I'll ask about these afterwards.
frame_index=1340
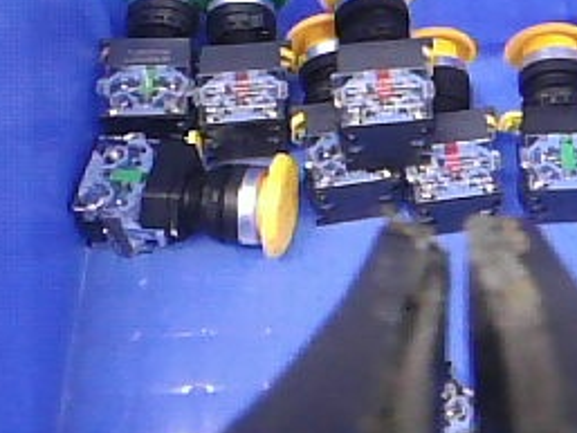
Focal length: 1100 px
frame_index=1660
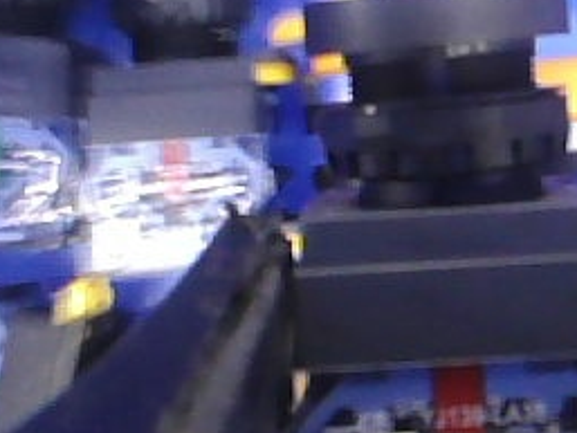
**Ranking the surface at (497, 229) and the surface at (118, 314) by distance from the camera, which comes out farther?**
surface at (118, 314)

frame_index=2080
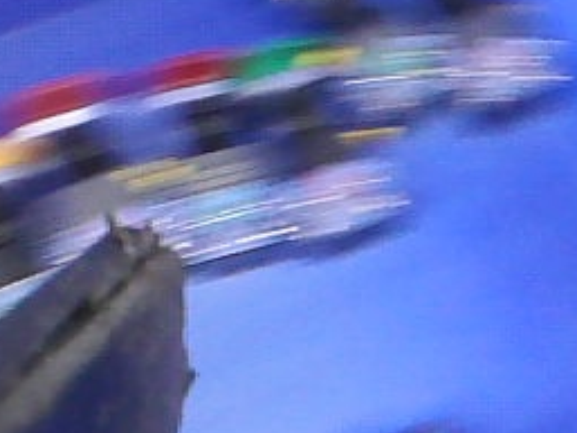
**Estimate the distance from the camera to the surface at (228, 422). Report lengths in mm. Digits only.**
390

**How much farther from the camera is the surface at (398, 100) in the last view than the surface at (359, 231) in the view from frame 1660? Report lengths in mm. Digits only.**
288

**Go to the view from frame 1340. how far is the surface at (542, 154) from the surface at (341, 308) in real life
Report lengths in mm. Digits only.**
328

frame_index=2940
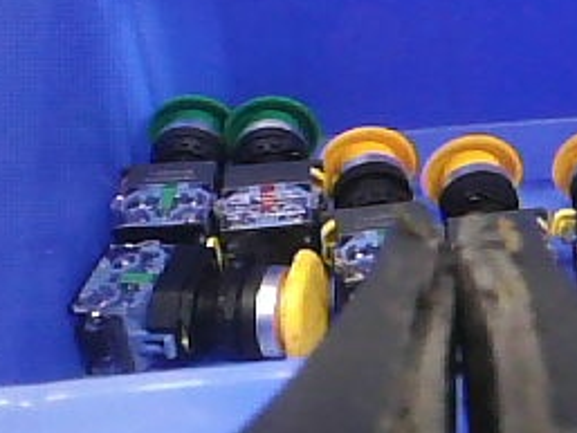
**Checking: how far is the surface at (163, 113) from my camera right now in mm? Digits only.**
453

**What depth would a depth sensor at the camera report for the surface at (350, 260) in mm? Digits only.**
376

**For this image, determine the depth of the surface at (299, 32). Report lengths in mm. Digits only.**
449

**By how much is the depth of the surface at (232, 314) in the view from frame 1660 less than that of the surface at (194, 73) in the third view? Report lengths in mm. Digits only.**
306

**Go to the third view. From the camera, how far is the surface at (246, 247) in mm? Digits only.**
385

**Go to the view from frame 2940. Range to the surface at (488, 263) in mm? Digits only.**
102

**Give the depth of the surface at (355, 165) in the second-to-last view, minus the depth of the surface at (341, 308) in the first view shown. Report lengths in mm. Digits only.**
296

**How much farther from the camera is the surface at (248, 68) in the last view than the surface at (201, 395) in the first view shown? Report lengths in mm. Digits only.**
60

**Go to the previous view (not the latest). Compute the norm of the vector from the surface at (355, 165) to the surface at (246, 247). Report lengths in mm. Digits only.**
47

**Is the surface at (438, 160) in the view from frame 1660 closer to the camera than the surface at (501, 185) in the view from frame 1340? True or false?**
True.

